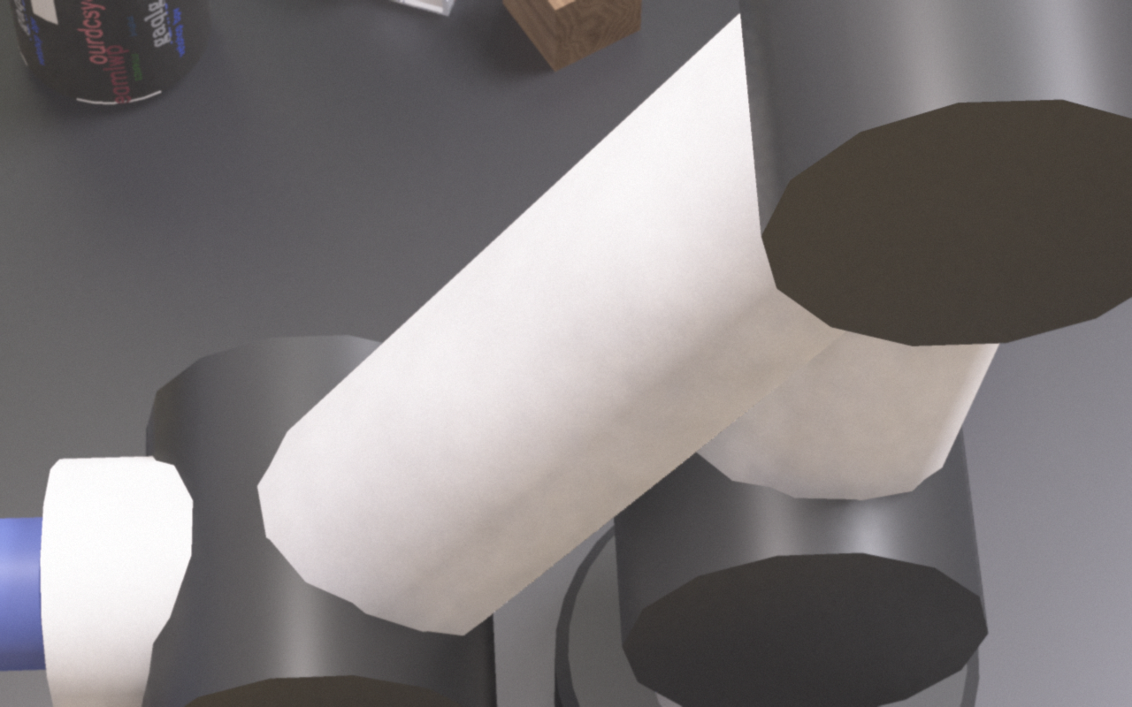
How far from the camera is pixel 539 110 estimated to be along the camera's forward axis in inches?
45.87

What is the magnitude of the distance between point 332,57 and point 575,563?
0.686 feet

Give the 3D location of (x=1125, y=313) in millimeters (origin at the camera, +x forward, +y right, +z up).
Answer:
(1124, 180, 13)

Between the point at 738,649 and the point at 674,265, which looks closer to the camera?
the point at 674,265

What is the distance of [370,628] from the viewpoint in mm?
900

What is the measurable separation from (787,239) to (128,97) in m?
0.458

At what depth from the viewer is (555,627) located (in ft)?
3.487

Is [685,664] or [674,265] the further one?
[685,664]

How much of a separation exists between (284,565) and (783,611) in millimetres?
130

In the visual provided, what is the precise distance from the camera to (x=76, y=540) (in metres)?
0.925

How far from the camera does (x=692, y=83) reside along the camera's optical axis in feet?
2.599

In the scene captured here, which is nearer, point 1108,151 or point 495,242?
point 1108,151

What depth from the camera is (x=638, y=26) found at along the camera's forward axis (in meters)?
1.180

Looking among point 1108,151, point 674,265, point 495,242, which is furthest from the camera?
point 495,242

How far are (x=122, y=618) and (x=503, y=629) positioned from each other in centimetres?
17.3

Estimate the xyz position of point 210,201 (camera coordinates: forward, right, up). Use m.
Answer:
(1.145, -0.116, 0.050)

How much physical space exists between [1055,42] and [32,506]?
468mm

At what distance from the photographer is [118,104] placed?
1165mm

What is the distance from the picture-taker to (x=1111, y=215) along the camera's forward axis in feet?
2.439

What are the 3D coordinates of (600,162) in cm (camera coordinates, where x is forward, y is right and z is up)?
(82.0, 0.8, 4.5)

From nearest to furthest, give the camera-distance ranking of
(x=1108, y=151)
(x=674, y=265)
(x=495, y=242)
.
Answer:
1. (x=1108, y=151)
2. (x=674, y=265)
3. (x=495, y=242)

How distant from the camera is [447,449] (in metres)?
0.858
